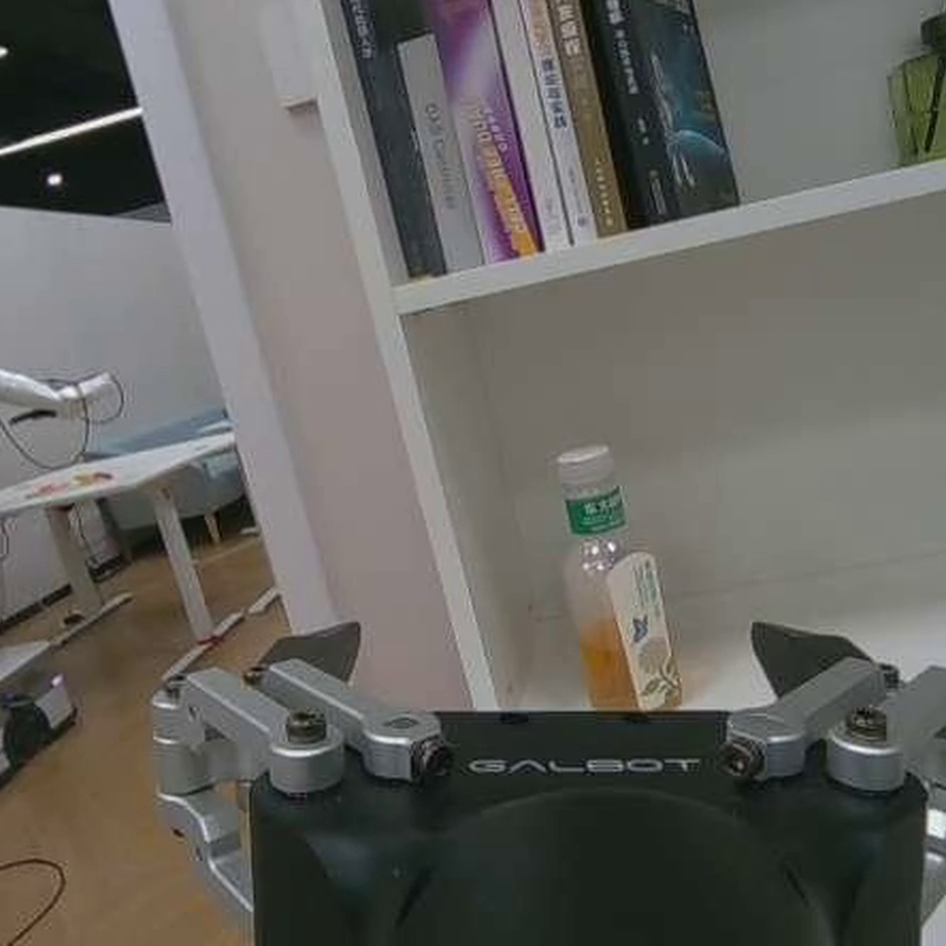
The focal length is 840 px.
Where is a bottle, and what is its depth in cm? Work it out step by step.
Position in the image: (627, 670)
Endpoints: (564, 590), (654, 571)
Span in pixels = sqrt((654 - 564)^2 + (590 - 571)^2) = 92 px
True span: about 6.6 cm
Distance from the camera = focal length * true span / span in pixels = 840 * 6.6 / 92 = 60.3 cm
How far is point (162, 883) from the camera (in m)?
1.786
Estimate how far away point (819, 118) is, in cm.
70.2
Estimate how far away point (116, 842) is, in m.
1.990
